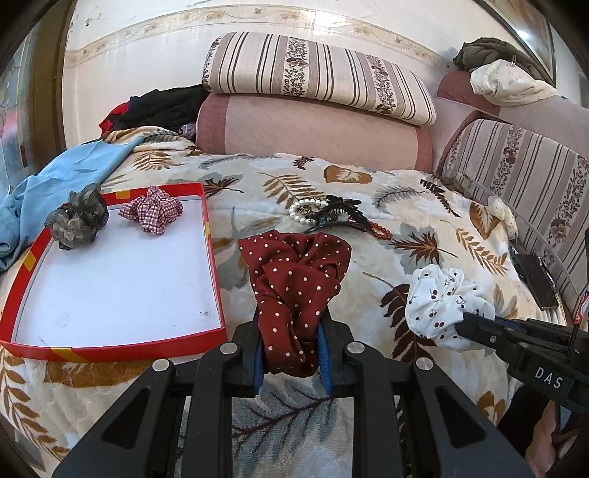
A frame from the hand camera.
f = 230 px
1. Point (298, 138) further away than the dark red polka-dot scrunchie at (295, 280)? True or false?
true
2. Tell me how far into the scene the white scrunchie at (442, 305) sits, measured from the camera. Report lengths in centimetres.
That's 13.8 centimetres.
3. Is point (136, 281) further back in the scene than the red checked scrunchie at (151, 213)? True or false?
false
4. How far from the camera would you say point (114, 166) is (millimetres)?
Somewhere near 390 millimetres.
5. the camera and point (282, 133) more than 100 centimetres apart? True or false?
false
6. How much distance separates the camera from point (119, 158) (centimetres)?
About 41.2 centimetres.
